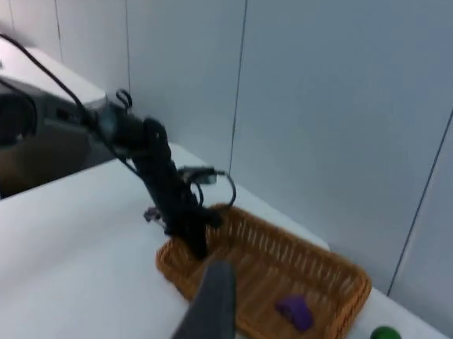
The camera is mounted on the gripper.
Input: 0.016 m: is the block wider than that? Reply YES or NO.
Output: YES.
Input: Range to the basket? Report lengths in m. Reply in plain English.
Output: The depth of the basket is 0.777 m.
